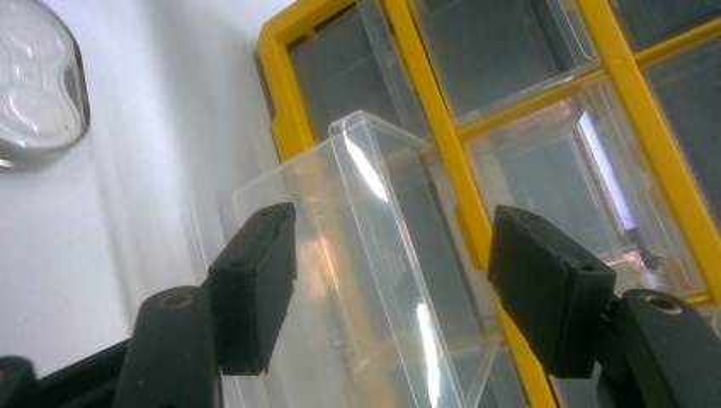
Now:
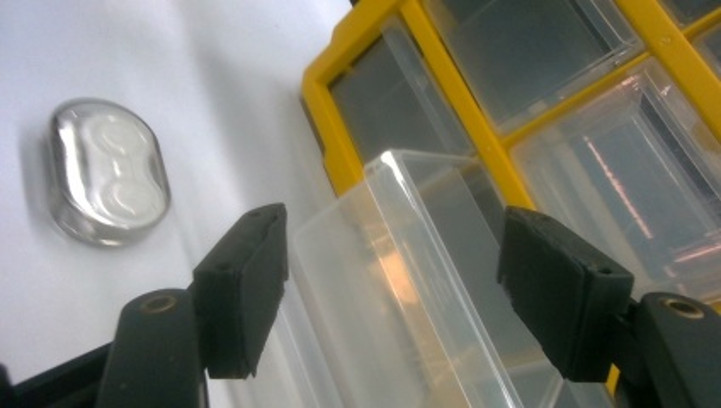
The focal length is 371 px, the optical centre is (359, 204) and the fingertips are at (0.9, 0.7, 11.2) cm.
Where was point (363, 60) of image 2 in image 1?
[328, 27]
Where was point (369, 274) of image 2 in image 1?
[308, 249]
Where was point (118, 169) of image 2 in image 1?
[19, 71]
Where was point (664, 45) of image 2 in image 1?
[617, 65]
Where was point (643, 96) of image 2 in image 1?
[594, 109]
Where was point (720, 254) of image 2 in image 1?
[624, 265]
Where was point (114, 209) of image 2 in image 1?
[8, 120]
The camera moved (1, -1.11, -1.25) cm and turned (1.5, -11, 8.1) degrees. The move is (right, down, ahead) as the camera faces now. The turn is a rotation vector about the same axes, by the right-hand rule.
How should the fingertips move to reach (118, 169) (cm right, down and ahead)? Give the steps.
In image 1: (19, 71)
Lens distortion: small
Without the rotation = (19, 71) rotated by (-1.5, 11, -8.1) degrees = (121, 137)
Shift in y = 137 - 169 = -32 px
Pixels from centre = 137 - 204 = -67 px
Depth = (focal length * move down - pixels from centre * move ahead) / shift = (371 * (-1.11) - (-67) * (-1.25)) / (-32) = (-411.81 - 83.75) / (-32) = -495.56 / (-32) = 15.5 cm
Right of the camera = (x - centre x) * depth / focal length = (118 - 359) * 15.5 / 371 = -10.1 cm
Down from the camera = (y - centre y) * depth / focal length = (169 - 204) * 15.5 / 371 = -1.5 cm
Offset = (right, down, depth) - fingertips = (-10.1, -1.5, 15.5) - (0.9, 0.7, 11.2) = (-11.0, -2.2, 4.3) cm
Between the fingers? no
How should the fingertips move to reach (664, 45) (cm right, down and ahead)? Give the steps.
In image 1: (617, 65)
Lens distortion: small
Without the rotation = (617, 65) rotated by (-1.5, 11, -8.1) degrees = (709, 8)
Shift in x = 709 - 664 = 45 px
Pixels from centre = 709 - 359 = 350 px
Depth = (focal length * move right - pixels from centre * move ahead) / shift = (371 * 1 - 350 * (-1.25)) / 45 = (371 - (-437.5)) / 45 = 808.5 / 45 = 18.0 cm
Right of the camera = (x - centre x) * depth / focal length = (664 - 359) * 18.0 / 371 = 14.8 cm
Down from the camera = (y - centre y) * depth / focal length = (45 - 204) * 18.0 / 371 = -7.7 cm
Offset = (right, down, depth) - fingertips = (14.8, -7.7, 18.0) - (0.9, 0.7, 11.2) = (13.9, -8.4, 6.8) cm
Between the fingers? no
